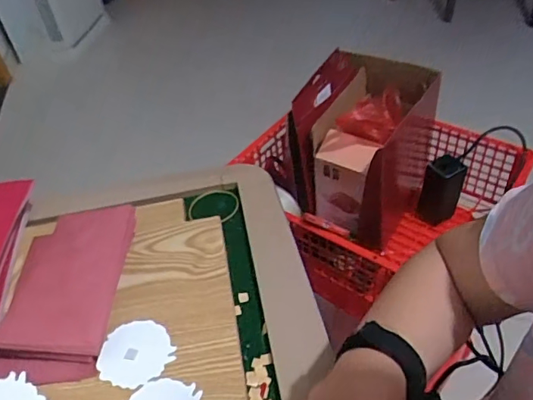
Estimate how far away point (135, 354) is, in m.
0.476
